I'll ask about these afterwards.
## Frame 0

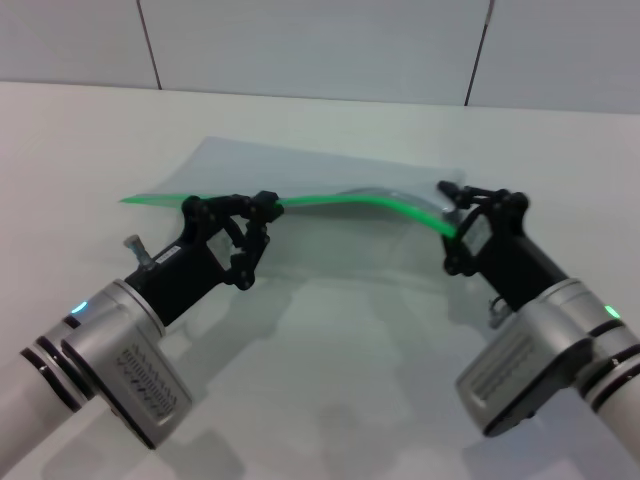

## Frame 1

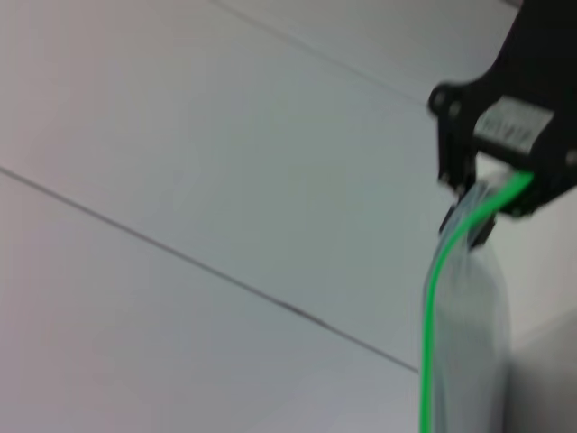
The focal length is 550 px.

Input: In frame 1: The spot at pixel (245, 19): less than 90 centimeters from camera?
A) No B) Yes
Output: B
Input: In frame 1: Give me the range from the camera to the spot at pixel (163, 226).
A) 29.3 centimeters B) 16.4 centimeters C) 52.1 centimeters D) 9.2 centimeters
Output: C
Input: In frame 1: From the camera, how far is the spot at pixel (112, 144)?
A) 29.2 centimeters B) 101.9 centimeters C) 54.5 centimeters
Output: C
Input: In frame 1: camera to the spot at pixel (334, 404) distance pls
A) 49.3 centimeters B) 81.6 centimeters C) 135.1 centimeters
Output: A
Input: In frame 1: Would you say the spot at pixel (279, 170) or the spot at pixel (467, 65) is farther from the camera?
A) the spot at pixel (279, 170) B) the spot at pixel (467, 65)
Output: B
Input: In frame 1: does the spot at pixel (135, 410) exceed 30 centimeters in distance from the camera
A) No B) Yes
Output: B
